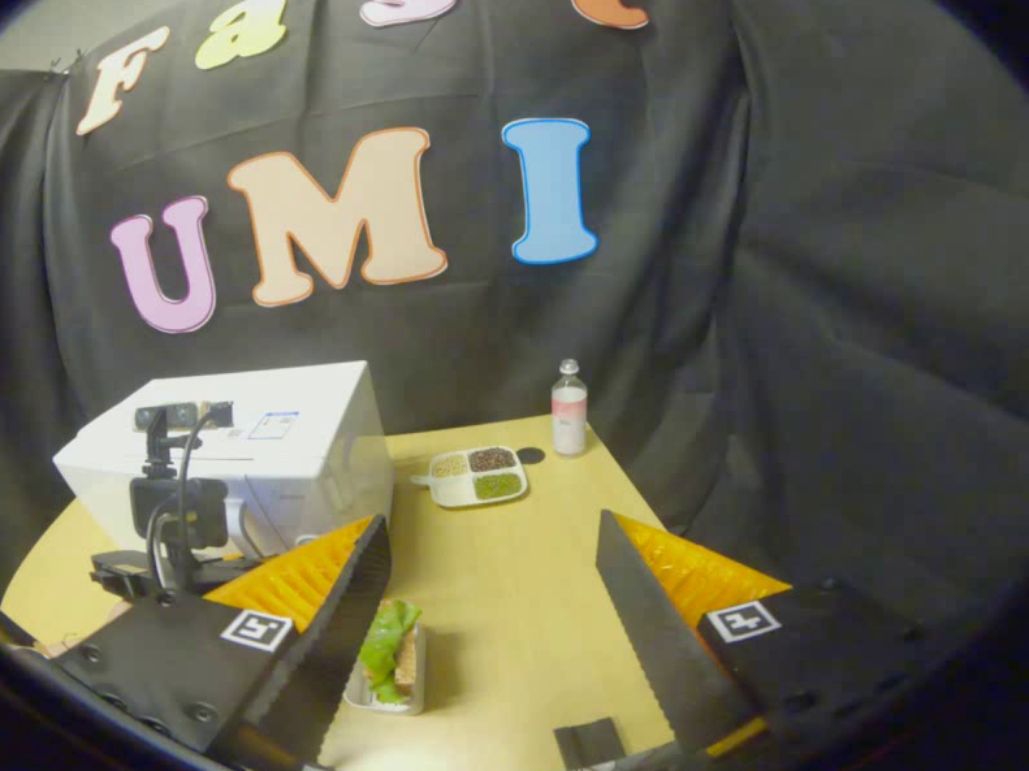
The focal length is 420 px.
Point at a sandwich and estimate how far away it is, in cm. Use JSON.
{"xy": [392, 639], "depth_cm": 25.5}
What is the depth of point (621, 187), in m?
0.690
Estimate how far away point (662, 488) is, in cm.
90.5
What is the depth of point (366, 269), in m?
0.693
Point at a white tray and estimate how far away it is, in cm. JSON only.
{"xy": [455, 485], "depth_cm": 64.0}
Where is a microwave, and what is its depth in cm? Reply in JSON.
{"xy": [294, 453], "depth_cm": 36.0}
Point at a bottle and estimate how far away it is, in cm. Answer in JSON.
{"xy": [566, 392], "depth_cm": 65.5}
